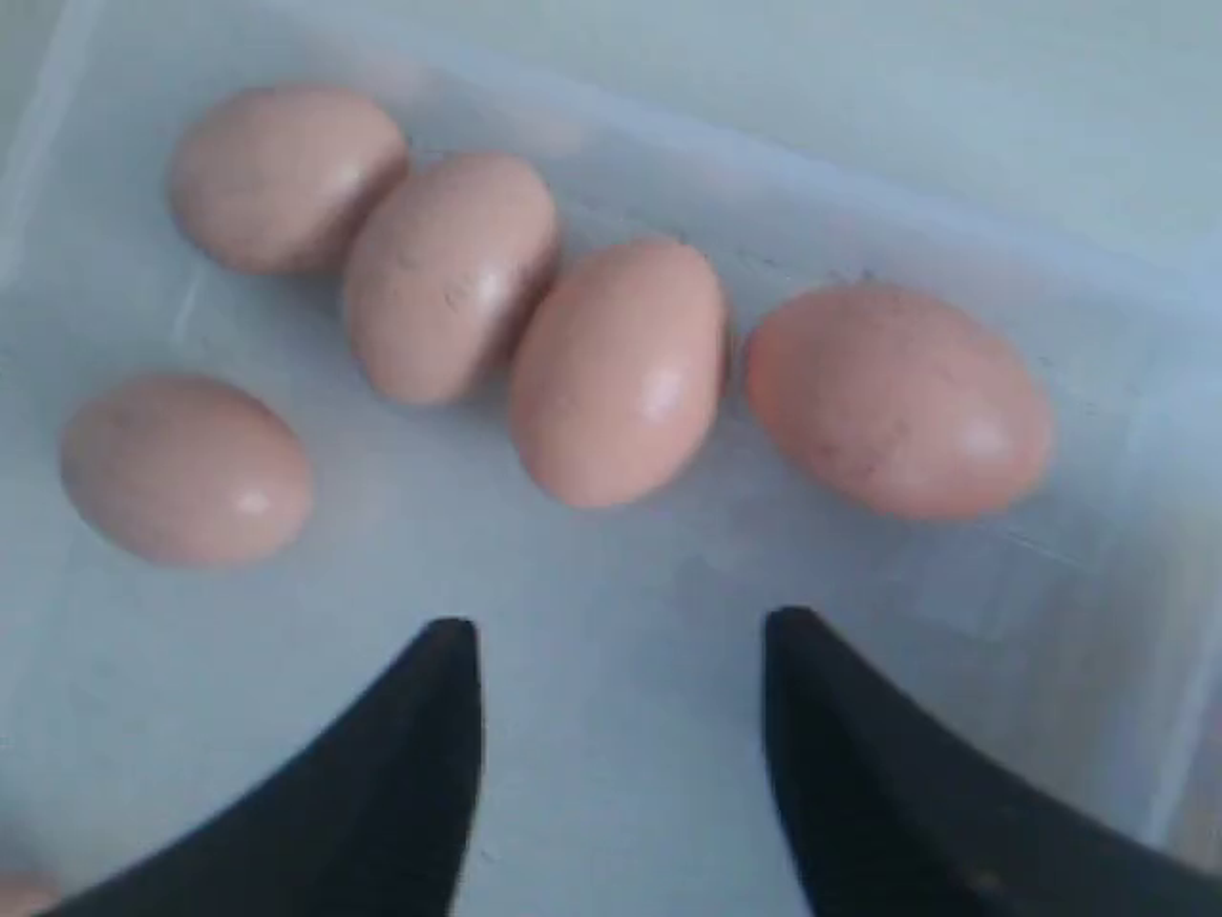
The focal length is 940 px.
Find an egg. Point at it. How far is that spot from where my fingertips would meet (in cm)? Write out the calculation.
Where the fingertips would meet: pixel (619, 687), depth ~ 12.0 cm
Egg: pixel (180, 467), depth ~ 20.5 cm
Ahead = object depth - fingertip depth = 20.5 - 12.0 = 8.5 cm
Right of the fingertips ~ -9.4 cm
Down from the fingertips ~ -2.4 cm
Straight-line distance = sqrt(ahead**2 + right**2 + down**2) = sqrt(8.5**2 + (-9.4)**2 + (-2.4)**2) = 12.9 cm
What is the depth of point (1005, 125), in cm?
21.8
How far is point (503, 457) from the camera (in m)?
0.23
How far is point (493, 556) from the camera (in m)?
0.23
